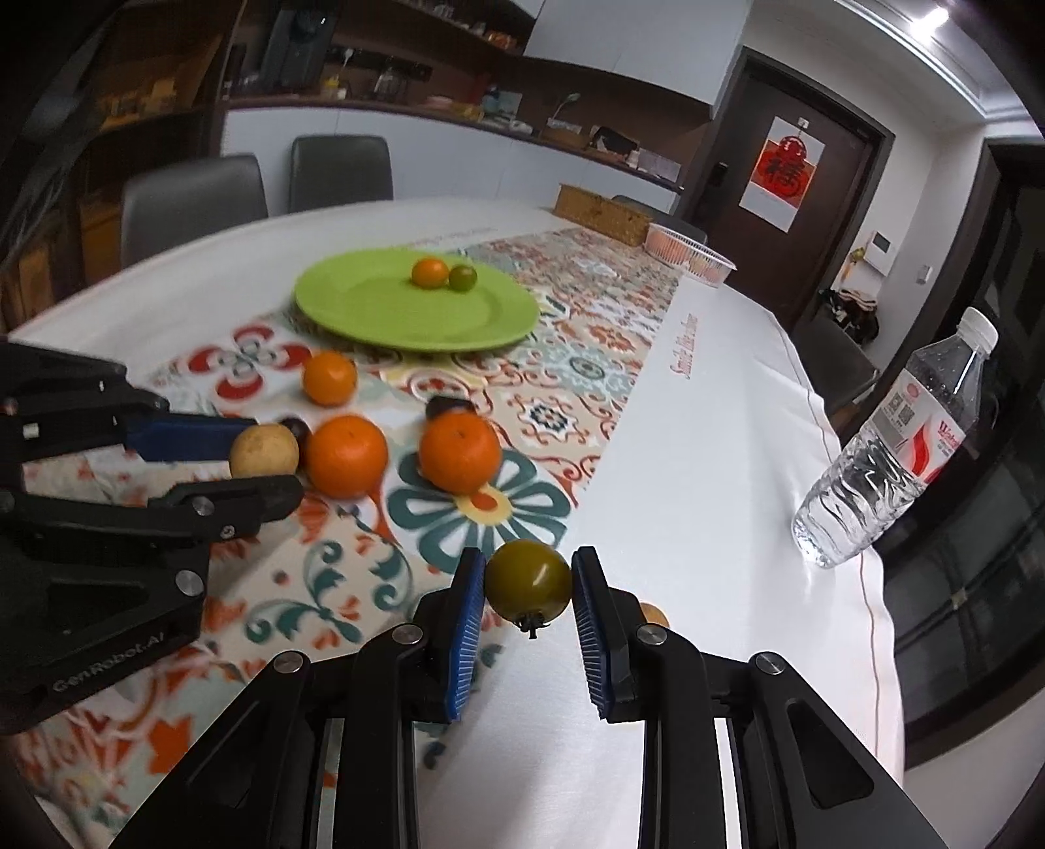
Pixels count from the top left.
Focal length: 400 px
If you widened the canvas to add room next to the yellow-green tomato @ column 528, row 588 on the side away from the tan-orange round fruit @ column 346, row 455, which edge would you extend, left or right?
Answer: Right
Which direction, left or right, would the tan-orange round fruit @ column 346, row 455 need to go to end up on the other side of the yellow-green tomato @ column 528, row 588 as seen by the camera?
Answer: Right
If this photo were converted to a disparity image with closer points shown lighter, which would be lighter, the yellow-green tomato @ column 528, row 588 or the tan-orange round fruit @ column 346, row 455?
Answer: The yellow-green tomato
